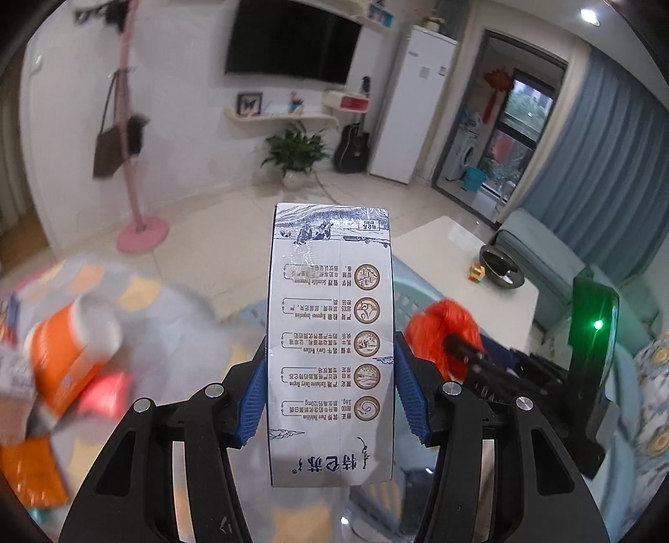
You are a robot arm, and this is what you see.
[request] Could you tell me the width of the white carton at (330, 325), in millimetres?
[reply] 55 mm
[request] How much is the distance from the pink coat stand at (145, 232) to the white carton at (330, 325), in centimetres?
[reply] Best guess: 162.6 cm.
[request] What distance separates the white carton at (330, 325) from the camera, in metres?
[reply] Roughly 0.112 m.
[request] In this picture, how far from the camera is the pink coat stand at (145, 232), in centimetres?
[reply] 123.5 cm from the camera.
